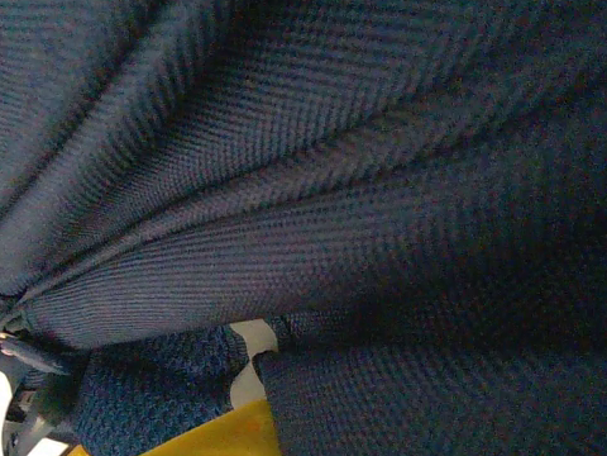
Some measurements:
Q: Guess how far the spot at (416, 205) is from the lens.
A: around 6.1 cm
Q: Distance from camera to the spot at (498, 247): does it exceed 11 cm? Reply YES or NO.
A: NO
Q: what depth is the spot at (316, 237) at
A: around 6.9 cm
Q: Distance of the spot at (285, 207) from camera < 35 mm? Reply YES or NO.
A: NO
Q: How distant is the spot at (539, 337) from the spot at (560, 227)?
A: around 1.5 cm
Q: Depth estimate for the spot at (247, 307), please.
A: around 8.3 cm
